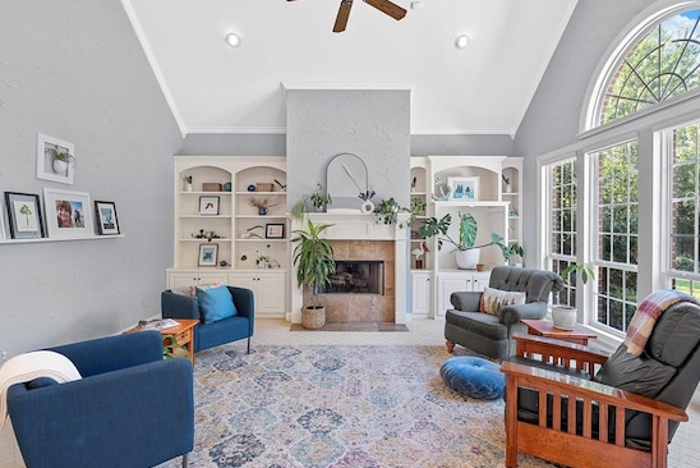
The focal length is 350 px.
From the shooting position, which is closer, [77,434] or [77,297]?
[77,434]

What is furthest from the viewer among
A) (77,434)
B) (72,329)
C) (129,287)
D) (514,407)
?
(129,287)

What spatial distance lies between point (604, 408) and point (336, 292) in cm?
357

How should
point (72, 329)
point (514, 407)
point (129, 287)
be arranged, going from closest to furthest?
point (514, 407)
point (72, 329)
point (129, 287)

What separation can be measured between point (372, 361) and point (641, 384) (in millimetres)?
2166

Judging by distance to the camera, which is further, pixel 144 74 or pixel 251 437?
pixel 144 74

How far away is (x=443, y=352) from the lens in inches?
147

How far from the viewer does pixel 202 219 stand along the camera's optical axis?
17.9ft

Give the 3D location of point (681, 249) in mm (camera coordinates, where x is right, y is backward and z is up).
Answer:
(2747, -2901, -126)

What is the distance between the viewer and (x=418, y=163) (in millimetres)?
5178

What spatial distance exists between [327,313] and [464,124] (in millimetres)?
3486

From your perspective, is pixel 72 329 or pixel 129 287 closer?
pixel 72 329

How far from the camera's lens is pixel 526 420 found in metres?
1.95

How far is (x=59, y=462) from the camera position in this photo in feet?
4.93

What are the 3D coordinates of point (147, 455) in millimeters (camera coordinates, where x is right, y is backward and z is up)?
(-981, -1717, -1069)

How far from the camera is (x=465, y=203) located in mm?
4936

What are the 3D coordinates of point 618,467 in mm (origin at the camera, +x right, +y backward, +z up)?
(1328, -1764, -1148)

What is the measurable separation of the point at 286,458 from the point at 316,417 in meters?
0.43

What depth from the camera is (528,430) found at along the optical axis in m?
1.93

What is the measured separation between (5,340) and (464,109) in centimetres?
562

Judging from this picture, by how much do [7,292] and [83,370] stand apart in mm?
1362

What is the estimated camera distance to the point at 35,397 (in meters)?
1.43

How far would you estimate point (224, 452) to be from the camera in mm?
2137
